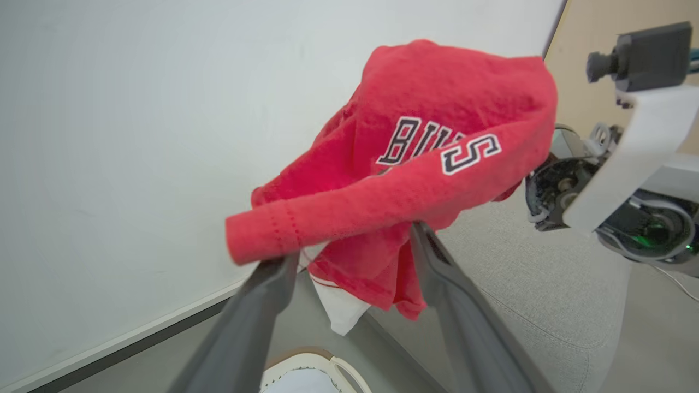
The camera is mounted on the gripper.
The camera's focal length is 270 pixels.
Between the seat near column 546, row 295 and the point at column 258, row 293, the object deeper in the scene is the seat near column 546, row 295.
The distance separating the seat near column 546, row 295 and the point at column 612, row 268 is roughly 168 mm.
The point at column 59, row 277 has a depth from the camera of 404 mm.
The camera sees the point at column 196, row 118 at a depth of 447 mm.
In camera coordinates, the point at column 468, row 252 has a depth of 479 mm.
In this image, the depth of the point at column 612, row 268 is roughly 455 mm.
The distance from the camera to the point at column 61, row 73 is 313 mm.
